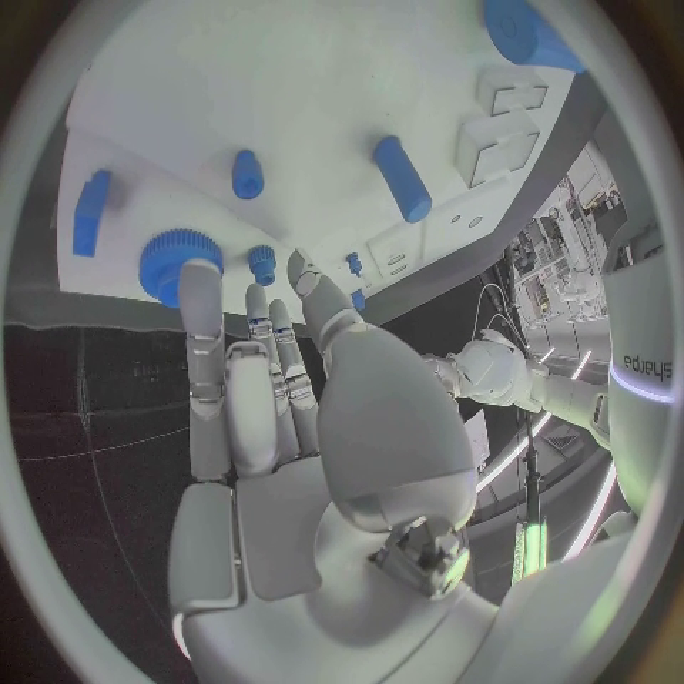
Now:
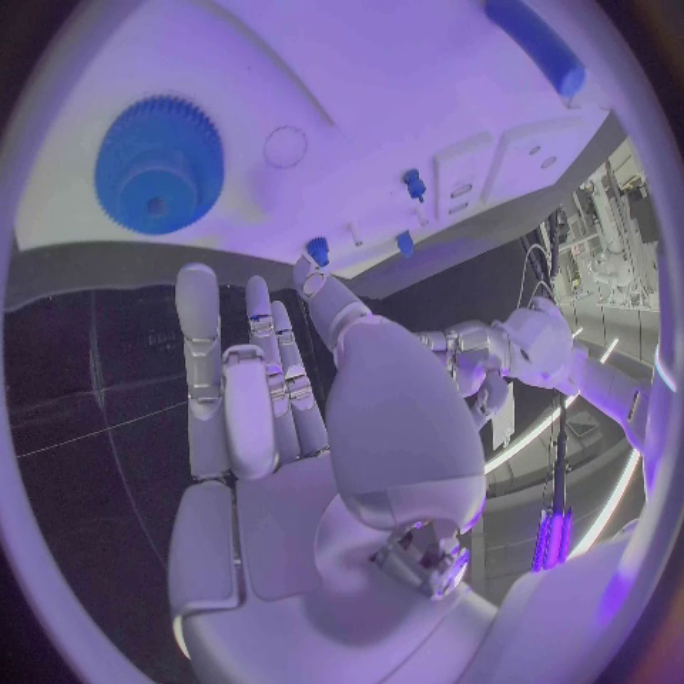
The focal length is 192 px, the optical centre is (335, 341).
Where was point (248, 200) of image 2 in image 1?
[235, 282]
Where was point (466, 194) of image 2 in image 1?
[402, 260]
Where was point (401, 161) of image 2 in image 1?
[343, 246]
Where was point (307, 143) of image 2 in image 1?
[272, 251]
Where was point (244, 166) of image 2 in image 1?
[233, 265]
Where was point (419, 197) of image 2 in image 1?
[357, 273]
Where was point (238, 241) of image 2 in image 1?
[226, 305]
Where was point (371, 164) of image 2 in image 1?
[318, 256]
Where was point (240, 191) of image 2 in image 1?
[229, 278]
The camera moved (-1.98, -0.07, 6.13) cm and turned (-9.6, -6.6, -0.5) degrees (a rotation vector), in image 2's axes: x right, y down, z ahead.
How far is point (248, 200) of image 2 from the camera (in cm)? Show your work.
Match in image 1: (235, 282)
Lens distortion: too large to triangulate
Depth ≈ 10.3 cm
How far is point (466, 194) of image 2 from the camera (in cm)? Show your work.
Match in image 1: (402, 260)
Lens distortion: too large to triangulate
Depth ≈ 15.4 cm
